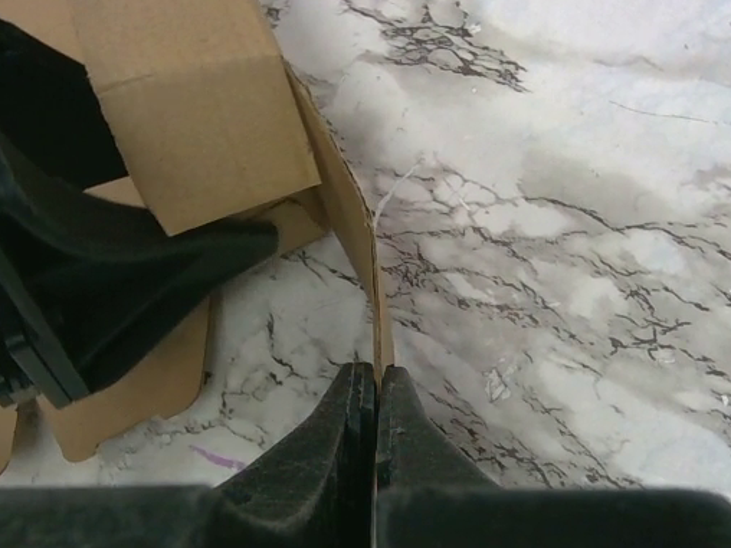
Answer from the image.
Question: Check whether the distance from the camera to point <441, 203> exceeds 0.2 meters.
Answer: Yes

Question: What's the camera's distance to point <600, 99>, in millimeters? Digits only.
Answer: 232

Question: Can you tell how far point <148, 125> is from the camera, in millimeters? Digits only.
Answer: 157

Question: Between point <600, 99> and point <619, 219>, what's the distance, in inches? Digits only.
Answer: 1.9

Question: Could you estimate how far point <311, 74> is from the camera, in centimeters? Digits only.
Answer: 27.9

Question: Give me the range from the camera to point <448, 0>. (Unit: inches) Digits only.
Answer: 10.6

